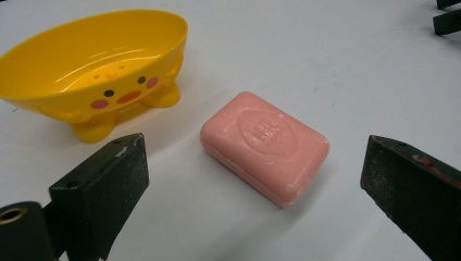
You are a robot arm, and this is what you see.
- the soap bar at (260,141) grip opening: 0.07 m
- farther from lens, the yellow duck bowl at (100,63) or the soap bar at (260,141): the yellow duck bowl
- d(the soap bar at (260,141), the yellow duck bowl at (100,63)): 0.14 m
